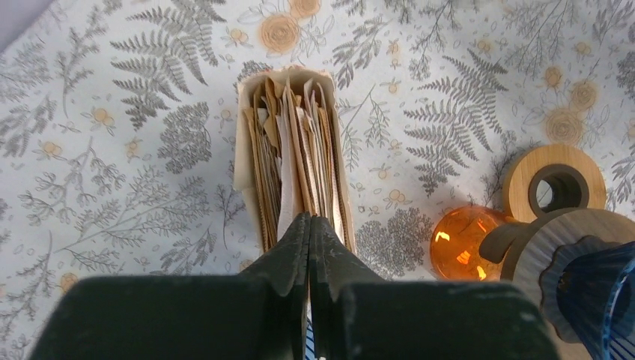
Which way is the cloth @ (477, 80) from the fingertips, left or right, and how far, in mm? Probably 168 mm right.
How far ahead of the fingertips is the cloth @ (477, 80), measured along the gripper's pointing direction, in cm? Around 21.7 cm to go.
